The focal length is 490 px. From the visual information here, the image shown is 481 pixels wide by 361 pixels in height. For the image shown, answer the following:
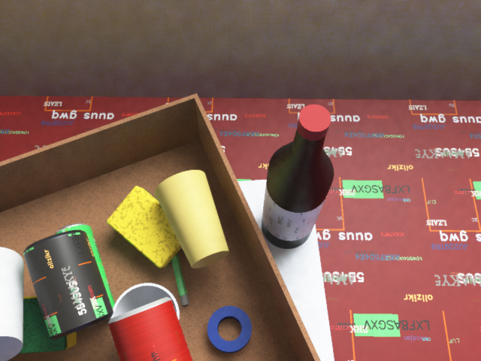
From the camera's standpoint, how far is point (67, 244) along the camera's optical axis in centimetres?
55.6

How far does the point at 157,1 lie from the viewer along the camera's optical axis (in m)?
0.81

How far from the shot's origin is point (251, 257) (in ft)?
2.32

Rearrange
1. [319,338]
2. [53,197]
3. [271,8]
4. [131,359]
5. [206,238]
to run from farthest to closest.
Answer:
[271,8] > [53,197] > [319,338] > [206,238] > [131,359]

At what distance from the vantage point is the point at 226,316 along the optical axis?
25.78 inches

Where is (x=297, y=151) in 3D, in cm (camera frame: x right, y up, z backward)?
(5.8, 3.0, -49.8)

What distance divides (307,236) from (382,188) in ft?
0.50

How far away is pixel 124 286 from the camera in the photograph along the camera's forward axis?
690mm

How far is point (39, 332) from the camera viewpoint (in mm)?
602

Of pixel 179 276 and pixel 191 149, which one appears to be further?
pixel 191 149

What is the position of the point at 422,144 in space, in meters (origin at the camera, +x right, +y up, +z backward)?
(0.294, 0.059, -0.790)

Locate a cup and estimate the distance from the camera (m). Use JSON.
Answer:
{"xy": [193, 216], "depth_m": 0.614}

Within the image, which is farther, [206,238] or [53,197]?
[53,197]

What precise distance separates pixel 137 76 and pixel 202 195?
45.9 cm

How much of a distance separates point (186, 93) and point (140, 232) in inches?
17.90

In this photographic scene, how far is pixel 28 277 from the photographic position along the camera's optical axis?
695mm

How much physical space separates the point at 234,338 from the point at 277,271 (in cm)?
14.3

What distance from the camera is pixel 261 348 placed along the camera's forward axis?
2.152 ft
